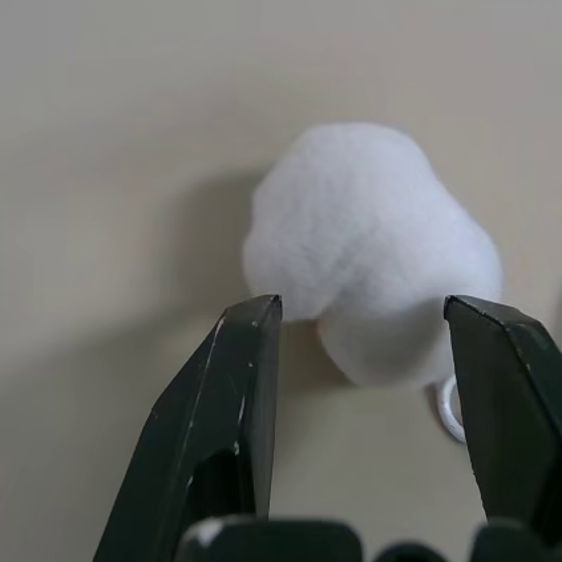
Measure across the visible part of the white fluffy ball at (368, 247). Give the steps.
Actual size: about 5.0 cm
Edges: (275, 164), (442, 313)
Size in pixels = sqrt((442 - 275)^2 + (313 - 164)^2) = 224 px
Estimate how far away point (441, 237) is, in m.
0.112
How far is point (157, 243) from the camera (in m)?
0.130
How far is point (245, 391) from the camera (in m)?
0.069
